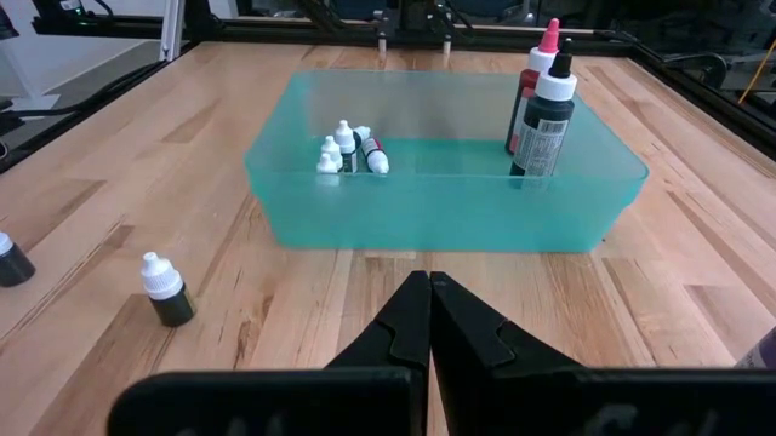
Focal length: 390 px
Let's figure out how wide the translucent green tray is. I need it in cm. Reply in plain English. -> It measures about 24.9 centimetres.
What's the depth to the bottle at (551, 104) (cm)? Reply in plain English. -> 28.8 centimetres.
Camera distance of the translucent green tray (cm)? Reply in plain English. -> 25.0 centimetres.
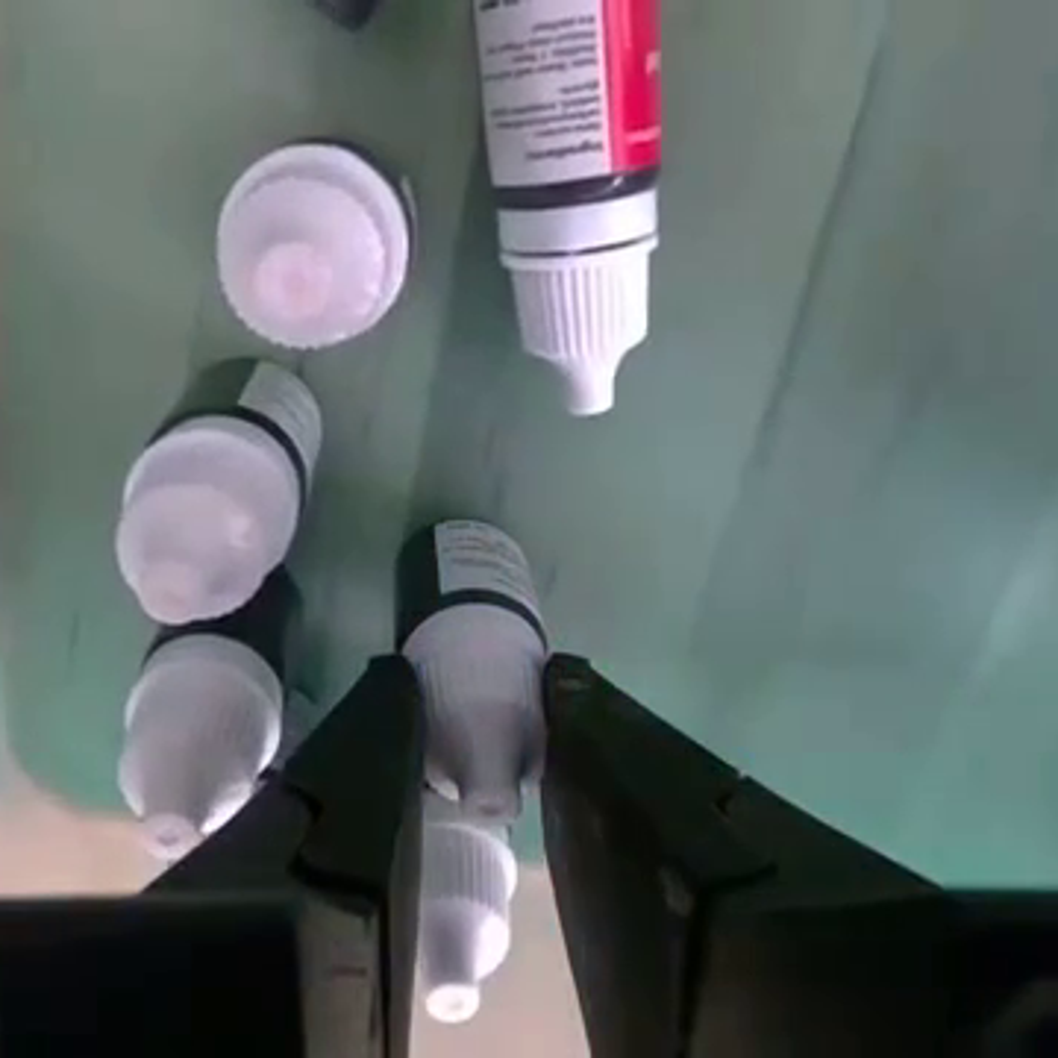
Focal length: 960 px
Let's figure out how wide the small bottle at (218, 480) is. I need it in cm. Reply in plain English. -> It measures about 1.7 centimetres.
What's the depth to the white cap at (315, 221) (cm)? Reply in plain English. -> 7.8 centimetres.
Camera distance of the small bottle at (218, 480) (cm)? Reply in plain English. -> 9.1 centimetres.
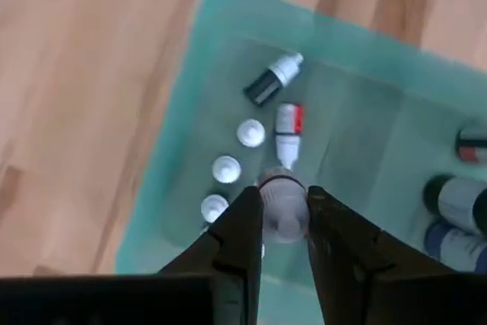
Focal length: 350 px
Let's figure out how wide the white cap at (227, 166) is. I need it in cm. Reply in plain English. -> It measures about 1.8 centimetres.
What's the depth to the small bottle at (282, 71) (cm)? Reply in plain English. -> 24.5 centimetres.
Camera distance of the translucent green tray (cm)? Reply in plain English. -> 26.9 centimetres.
